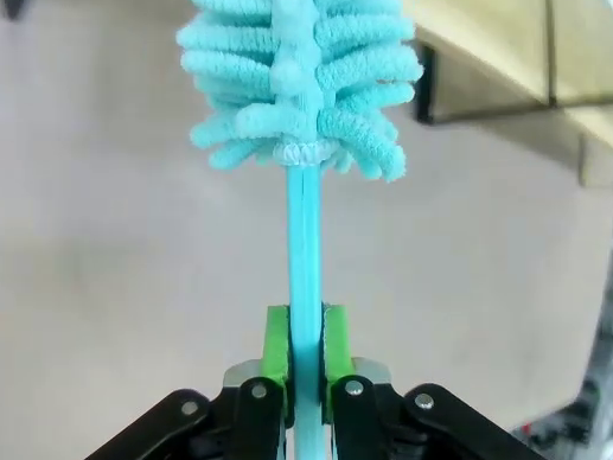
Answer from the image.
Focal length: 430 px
The distance between the camera and the surface at x=17, y=294 comes out to 27.9 centimetres.
From the camera, the surface at x=569, y=320 is more distant than the surface at x=273, y=128 by 57.0 centimetres.
A straight line from the surface at x=244, y=426 to the surface at x=135, y=264 would be 25.9 centimetres long.
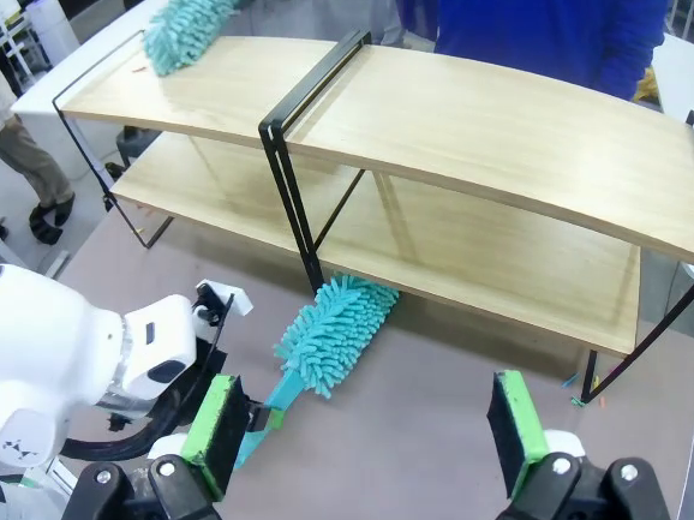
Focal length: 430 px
The distance between the camera and the surface at x=676, y=154 comes out to 33.0 centimetres.
A straight line from the surface at x=460, y=497 to the surface at x=48, y=213 would be 252.1 centimetres long.
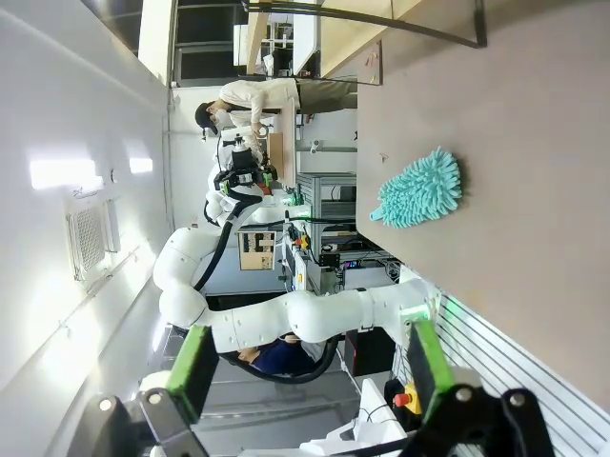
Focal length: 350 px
The distance between the camera and the surface at x=509, y=340 comes out to 59.2 centimetres.
A straight line from the surface at x=324, y=52 to the surface at x=240, y=272 would be 368.9 centimetres long.
